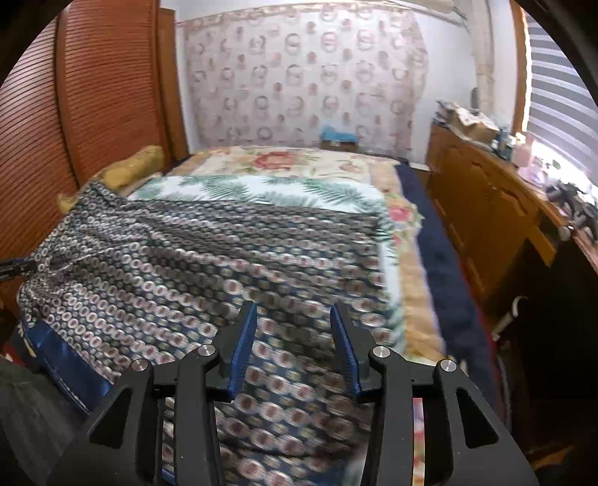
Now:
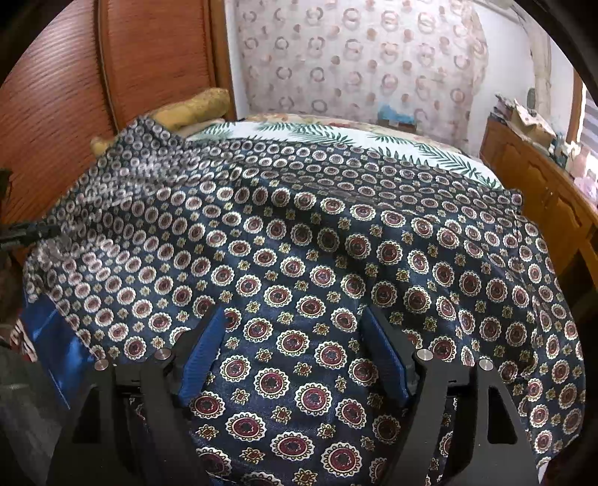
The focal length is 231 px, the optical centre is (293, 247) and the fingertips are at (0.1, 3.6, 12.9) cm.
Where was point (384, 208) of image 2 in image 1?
[234, 255]
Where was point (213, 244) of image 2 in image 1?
[136, 284]
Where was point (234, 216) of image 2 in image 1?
[148, 266]
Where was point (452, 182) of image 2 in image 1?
[307, 218]
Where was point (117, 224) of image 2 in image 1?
[83, 273]
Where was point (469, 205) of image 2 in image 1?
[311, 237]
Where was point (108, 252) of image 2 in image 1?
[79, 292]
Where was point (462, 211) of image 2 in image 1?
[300, 244]
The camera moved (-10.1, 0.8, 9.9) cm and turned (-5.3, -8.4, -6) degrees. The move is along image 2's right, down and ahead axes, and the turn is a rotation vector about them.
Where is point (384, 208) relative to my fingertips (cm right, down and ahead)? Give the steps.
Same point in image 1: (234, 255)
Lens distortion: too large to triangulate
Estimated depth ≈ 14.3 cm
Right of the camera ≈ 6.1 cm
Down from the camera ≈ -2.6 cm
Offset = (right, down, depth) - fingertips = (6.1, -2.6, 14.3) - (0.1, 3.6, 12.9) = (6.0, -6.2, 1.4) cm
Between the fingers? no
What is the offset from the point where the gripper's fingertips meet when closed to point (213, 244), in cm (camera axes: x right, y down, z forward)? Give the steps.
Same point in image 1: (136, 284)
Lens distortion: too large to triangulate
Estimated depth ≈ 15.8 cm
Right of the camera ≈ -5.7 cm
Down from the camera ≈ -0.2 cm
Offset = (right, down, depth) - fingertips = (-5.7, -0.2, 15.8) - (0.1, 3.6, 12.9) = (-5.8, -3.8, 2.9) cm
Between the fingers? no
